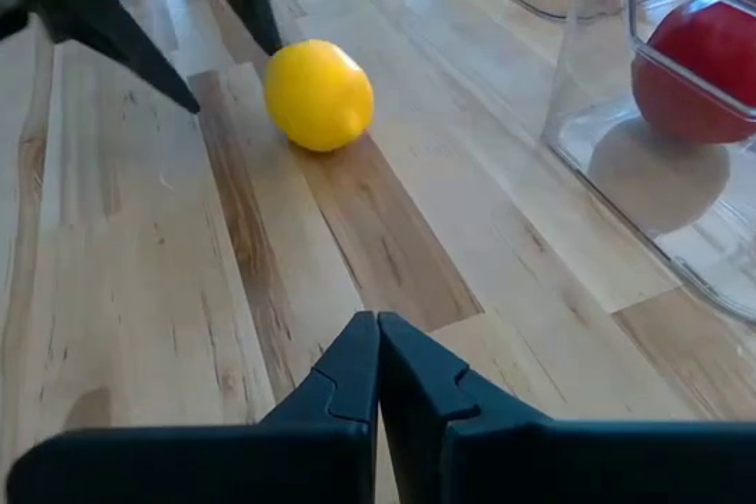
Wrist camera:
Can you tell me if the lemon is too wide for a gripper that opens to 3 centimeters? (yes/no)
Yes.

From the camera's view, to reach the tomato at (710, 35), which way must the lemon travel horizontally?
right

